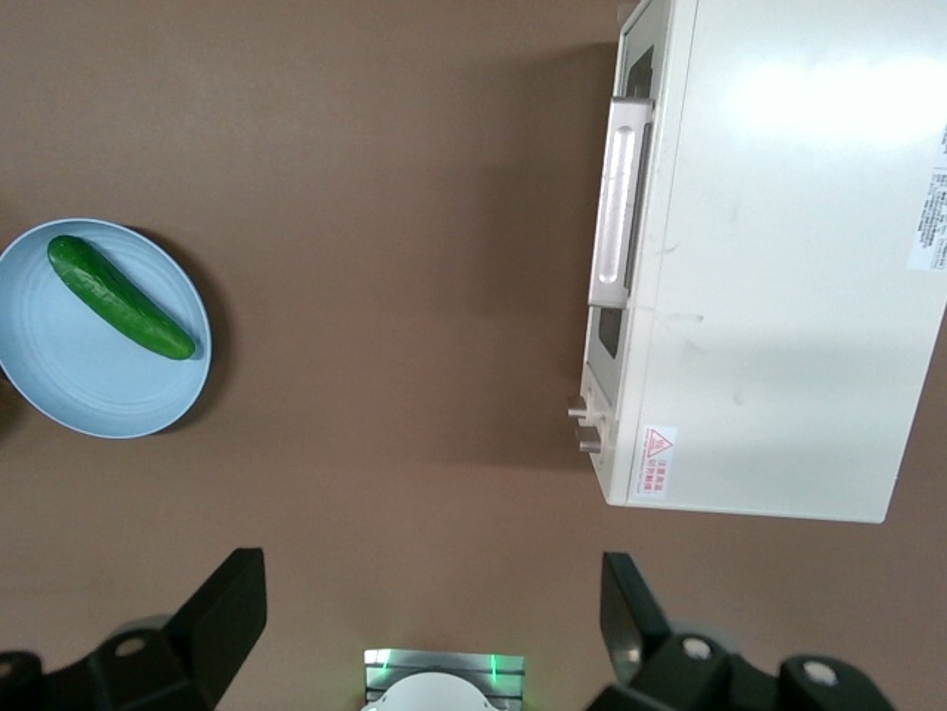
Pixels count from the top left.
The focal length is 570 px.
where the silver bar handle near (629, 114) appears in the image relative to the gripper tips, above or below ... above
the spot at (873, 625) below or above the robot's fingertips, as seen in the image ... below
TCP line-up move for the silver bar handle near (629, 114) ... right by 4.0 in / up by 7.0 in
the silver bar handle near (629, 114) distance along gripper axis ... 8.9 in
